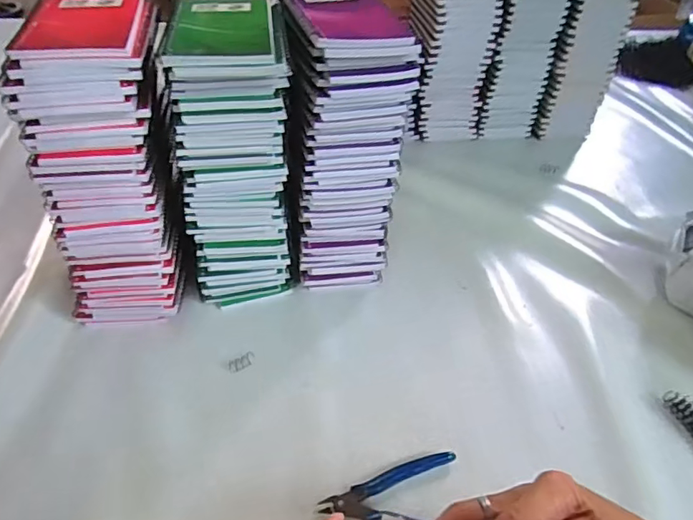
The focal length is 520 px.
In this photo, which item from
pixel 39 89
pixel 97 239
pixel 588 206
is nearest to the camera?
pixel 39 89

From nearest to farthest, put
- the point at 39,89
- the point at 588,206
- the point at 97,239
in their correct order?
the point at 39,89 → the point at 97,239 → the point at 588,206

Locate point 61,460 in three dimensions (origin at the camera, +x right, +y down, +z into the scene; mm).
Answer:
(-234, 164, 428)

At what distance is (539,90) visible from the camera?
2.683 ft

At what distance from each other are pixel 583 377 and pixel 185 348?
395mm

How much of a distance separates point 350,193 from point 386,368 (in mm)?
174

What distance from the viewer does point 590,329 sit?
57.9cm

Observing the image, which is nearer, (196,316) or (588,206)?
(196,316)

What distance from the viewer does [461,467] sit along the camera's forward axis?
44.9cm

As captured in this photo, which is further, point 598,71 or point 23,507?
point 598,71

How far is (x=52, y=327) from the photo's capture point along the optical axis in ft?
1.720

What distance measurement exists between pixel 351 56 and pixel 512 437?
354 millimetres

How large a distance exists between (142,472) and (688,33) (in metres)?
1.297

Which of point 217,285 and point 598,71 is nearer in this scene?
point 217,285

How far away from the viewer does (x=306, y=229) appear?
53.6cm

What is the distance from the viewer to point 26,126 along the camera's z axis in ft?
1.295

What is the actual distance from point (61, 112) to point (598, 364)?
54.4 centimetres

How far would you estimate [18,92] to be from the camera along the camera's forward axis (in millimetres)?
372

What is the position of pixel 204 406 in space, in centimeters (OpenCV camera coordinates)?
(-12.9, 13.3, 47.5)

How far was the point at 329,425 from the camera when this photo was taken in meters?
0.466

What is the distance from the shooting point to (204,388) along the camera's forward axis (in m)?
0.489

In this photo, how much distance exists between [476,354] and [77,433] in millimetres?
373

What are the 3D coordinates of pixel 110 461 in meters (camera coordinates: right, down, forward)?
(-0.196, 0.168, 0.435)
